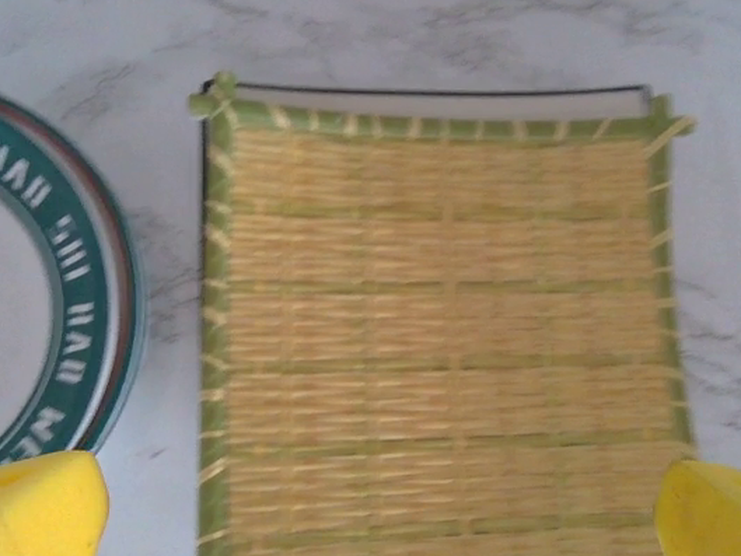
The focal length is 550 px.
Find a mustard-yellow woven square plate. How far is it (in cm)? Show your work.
Position in the image: (444, 423)
Opposite edges: (203, 362), (683, 383)
Size in pixels = √((683 - 203)² + (383 - 362)²) = 480 px
True size ≈ 21.0 cm
Depth = focal length · true size / size in pixels = 550 · 21.0 / 480 = 24.1 cm
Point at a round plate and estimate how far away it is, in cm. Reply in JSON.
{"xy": [34, 265], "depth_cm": 21.3}
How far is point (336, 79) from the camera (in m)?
0.277
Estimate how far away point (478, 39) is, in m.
0.290
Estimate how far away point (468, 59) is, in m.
0.287
